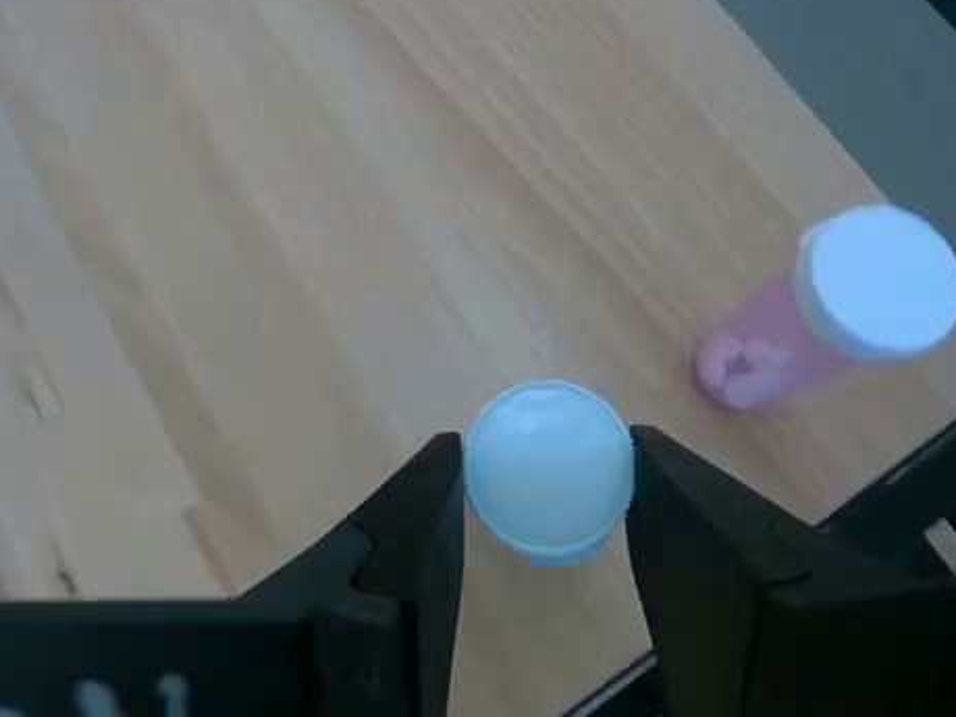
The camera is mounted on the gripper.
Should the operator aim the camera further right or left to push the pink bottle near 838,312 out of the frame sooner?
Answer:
left
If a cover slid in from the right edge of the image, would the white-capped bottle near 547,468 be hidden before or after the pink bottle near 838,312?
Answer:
after
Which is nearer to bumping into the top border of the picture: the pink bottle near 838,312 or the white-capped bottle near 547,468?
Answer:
the pink bottle
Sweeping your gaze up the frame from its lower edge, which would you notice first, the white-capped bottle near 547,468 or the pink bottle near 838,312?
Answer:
the white-capped bottle
